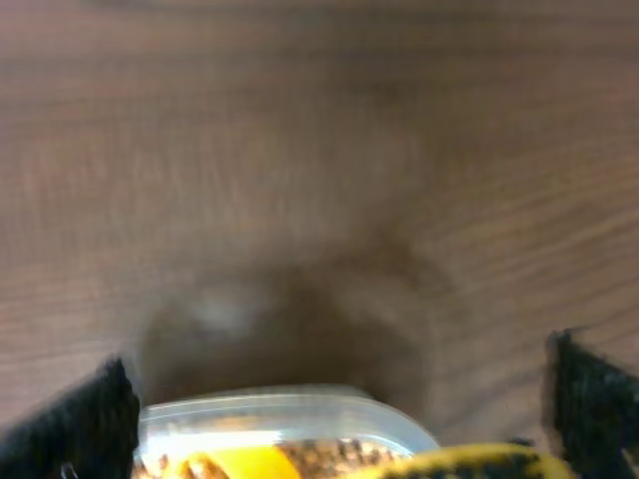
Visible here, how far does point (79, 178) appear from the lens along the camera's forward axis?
8.47 inches

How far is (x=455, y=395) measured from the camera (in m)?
0.22

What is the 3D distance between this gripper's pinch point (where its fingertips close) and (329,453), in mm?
69

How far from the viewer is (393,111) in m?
0.21

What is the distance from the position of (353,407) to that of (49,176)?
0.18 metres

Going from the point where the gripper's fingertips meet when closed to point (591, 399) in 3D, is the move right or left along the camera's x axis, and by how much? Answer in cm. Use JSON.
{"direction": "right", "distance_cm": 5.0}

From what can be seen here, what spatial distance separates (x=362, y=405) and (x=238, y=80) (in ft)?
0.52

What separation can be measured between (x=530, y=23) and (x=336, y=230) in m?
0.14

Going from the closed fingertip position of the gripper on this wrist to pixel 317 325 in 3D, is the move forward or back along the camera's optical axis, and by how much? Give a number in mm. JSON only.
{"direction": "forward", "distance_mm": 121}

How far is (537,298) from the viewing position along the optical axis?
215mm

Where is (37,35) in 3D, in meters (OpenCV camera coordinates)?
(-0.137, -0.100, 0.212)

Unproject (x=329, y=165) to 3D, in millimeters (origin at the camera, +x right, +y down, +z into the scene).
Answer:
(5, -36, 213)

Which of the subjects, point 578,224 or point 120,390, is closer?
point 120,390

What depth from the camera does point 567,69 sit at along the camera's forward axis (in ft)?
0.69

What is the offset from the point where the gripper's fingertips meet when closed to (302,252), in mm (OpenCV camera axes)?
(-10, -28, 120)

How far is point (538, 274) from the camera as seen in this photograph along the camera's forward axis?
215mm

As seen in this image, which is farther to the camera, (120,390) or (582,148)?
(582,148)

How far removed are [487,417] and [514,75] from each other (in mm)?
173

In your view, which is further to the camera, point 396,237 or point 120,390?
point 396,237

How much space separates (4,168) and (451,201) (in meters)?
0.22

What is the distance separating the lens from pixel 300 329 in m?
0.22

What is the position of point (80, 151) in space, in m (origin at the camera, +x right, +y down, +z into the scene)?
(-0.118, -0.044, 0.215)

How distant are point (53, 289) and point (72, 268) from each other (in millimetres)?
14

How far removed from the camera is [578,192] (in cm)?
21.3

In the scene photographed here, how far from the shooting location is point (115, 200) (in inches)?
8.48
